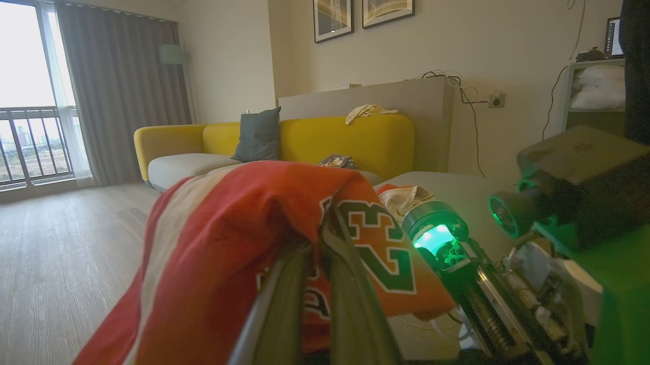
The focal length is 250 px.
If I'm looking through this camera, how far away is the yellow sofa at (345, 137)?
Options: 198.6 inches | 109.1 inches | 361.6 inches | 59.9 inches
59.9 inches
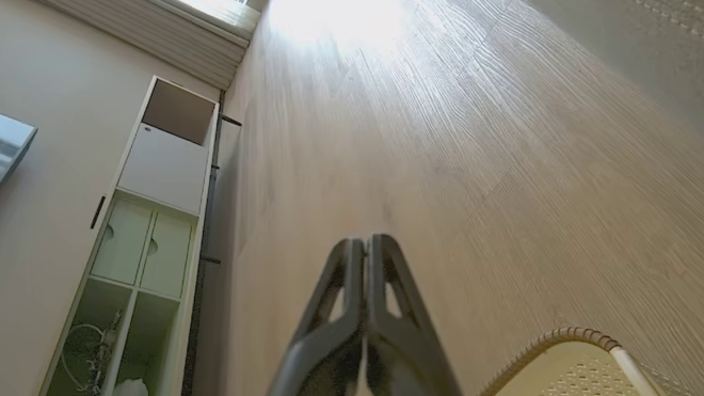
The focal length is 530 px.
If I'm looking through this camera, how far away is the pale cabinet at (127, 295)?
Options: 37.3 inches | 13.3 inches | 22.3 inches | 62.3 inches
62.3 inches
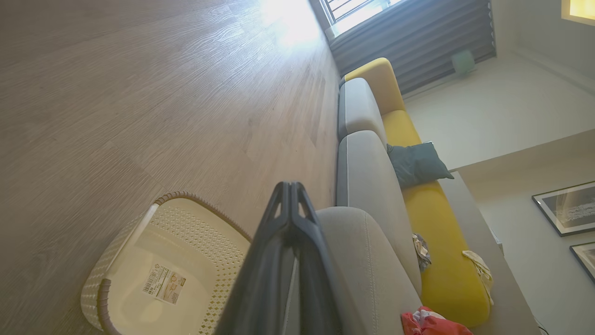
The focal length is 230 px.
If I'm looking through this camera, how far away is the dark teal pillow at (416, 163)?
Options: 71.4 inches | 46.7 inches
71.4 inches
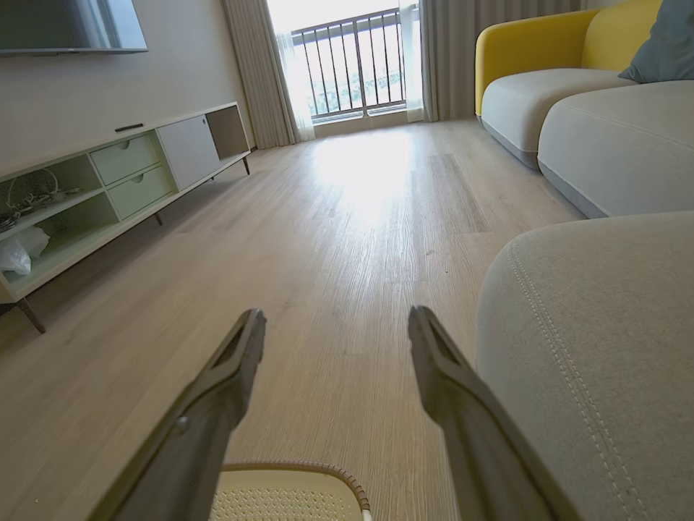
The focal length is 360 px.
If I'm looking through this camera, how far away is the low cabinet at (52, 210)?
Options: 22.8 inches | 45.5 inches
45.5 inches
